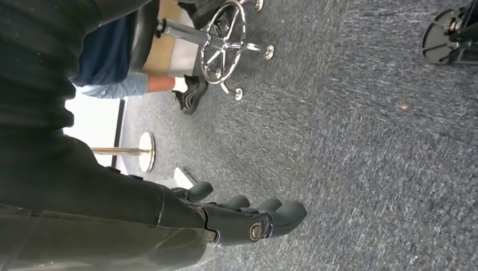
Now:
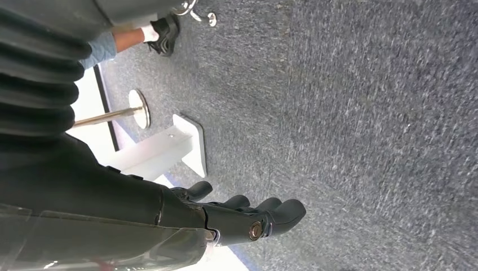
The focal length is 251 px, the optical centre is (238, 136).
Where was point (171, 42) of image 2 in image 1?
[196, 98]
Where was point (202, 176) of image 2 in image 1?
hidden
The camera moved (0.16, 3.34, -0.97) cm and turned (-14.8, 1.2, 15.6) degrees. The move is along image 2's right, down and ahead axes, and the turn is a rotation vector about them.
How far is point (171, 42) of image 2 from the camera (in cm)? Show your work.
Same point in image 1: (196, 98)
Lens distortion: small
Corrected for the turn = (196, 98) rotated by (14.8, -1.2, -15.6) degrees = (169, 43)
Parallax in x = 169 - 171 = -2 px, too small to triangulate
Depth by eye ~ 136.1 cm
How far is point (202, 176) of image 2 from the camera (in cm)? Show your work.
Same point in image 1: hidden, so can't triangulate
Depth by eye ~ 157.6 cm
